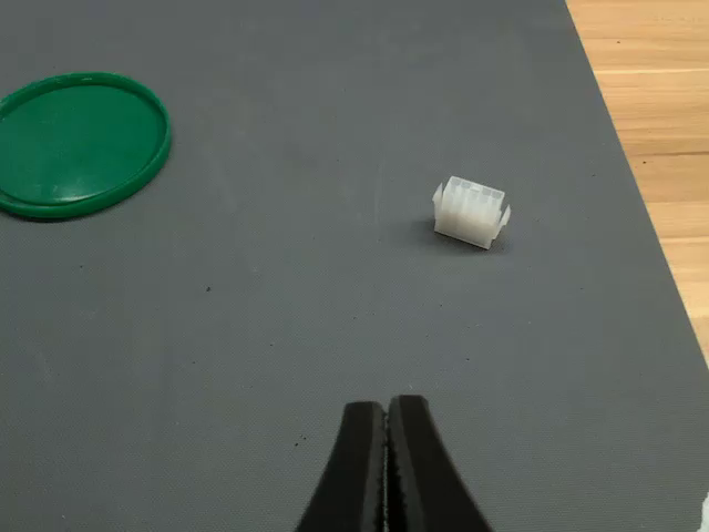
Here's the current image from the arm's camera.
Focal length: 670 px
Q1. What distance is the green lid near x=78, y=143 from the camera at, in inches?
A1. Approximately 12.1 inches.

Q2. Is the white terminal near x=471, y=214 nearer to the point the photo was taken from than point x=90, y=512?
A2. no

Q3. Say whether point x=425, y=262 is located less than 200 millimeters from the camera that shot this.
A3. no

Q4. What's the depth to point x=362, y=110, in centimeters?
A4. 32.8 centimeters from the camera.

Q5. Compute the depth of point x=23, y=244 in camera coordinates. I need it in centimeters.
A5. 27.9 centimeters or so.

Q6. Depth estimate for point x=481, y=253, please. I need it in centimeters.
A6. The camera is 27.8 centimeters from point x=481, y=253.

